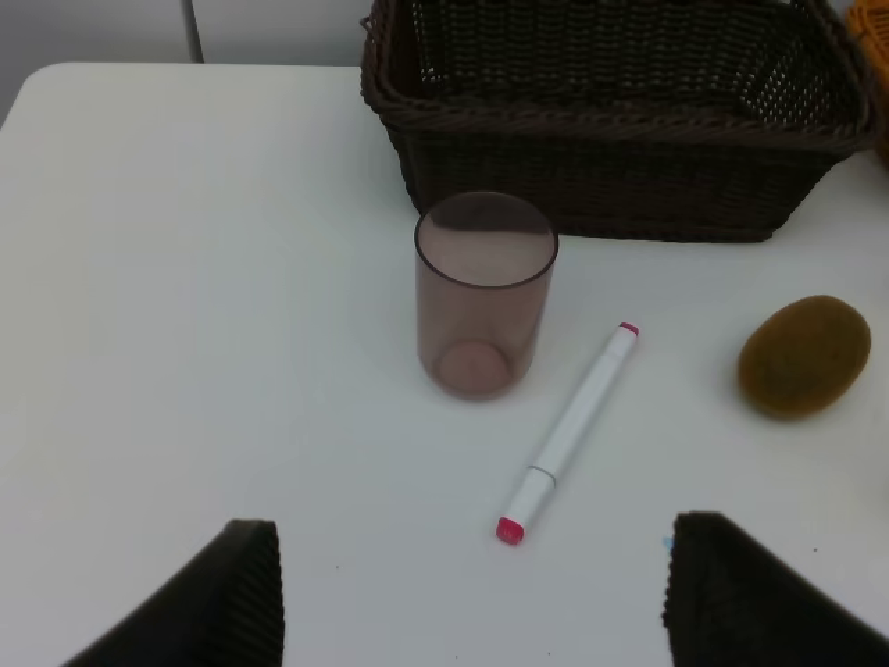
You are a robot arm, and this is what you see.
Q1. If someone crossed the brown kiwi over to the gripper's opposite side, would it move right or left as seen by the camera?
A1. left

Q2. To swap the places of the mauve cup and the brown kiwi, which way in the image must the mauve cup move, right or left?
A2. right

